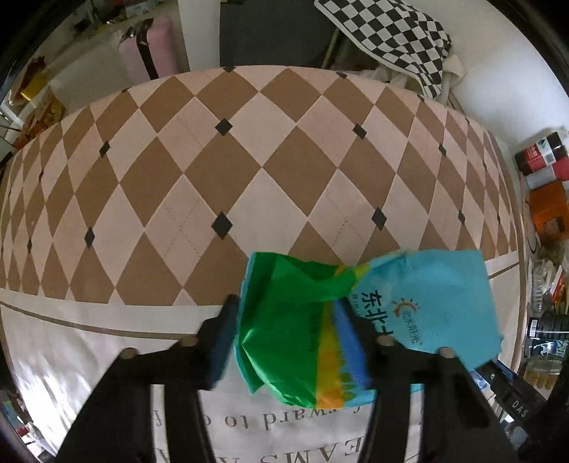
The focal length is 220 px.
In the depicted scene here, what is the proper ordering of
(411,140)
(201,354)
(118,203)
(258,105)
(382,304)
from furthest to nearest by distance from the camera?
(411,140) → (258,105) → (118,203) → (382,304) → (201,354)

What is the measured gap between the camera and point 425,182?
0.18 meters

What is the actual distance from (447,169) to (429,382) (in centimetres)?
23.2

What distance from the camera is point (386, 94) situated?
0.19 m

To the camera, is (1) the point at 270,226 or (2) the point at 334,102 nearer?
(1) the point at 270,226

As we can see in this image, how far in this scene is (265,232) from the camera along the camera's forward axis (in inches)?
5.73

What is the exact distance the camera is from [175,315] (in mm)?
128

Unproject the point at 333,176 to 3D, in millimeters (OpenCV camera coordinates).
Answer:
(37, -51, 160)

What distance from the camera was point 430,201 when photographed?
17.3 cm

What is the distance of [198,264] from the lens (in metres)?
0.14

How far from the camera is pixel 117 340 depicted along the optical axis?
0.382 ft

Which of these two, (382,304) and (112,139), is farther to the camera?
(112,139)

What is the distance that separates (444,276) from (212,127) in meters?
0.20

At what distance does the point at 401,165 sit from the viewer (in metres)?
0.17

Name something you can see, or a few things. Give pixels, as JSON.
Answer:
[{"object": "checkered fabric", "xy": [391, 36]}, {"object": "pink suitcase", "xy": [142, 53]}, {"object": "tablecloth", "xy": [106, 356]}]

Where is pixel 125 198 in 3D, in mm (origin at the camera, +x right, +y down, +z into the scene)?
(-124, -34, 133)

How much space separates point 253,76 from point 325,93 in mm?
72

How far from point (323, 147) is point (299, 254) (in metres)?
0.09
